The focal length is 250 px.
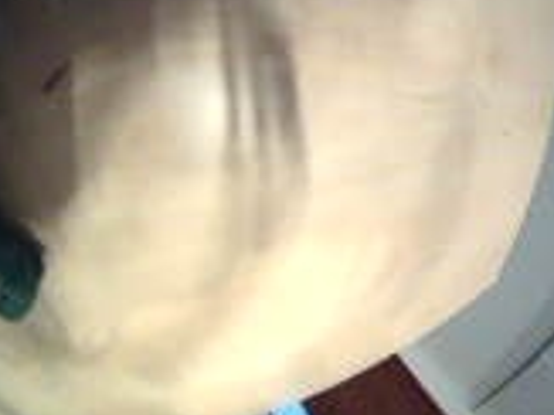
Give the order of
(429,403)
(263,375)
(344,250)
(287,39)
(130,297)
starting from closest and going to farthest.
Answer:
(287,39) < (130,297) < (344,250) < (263,375) < (429,403)

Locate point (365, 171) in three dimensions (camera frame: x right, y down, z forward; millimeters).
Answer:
(33, -13, 91)

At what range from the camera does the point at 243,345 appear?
0.392ft

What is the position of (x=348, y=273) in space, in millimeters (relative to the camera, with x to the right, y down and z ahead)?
(34, 32, 118)

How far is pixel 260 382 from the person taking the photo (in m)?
0.145

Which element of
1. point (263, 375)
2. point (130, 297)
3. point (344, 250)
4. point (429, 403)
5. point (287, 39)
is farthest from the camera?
point (429, 403)

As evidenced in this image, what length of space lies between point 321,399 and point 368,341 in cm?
142.9

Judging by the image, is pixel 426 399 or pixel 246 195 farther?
pixel 426 399

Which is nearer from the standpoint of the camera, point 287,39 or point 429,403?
point 287,39

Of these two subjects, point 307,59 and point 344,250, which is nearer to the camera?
point 307,59

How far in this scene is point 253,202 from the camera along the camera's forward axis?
0.084m

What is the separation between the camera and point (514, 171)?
135 millimetres

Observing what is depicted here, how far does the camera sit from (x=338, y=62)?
0.226ft

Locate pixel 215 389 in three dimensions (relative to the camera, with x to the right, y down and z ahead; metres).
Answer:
(-0.040, 0.109, 0.135)

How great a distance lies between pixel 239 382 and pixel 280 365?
0.027m

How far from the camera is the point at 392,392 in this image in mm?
1112

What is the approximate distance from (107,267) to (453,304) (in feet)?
0.896

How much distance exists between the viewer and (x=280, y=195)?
86 millimetres

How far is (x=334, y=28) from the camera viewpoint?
6.3 cm

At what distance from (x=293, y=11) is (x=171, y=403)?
20.2cm

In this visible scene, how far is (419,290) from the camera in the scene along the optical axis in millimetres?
156

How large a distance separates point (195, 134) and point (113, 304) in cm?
7.1

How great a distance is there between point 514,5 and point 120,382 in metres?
0.288
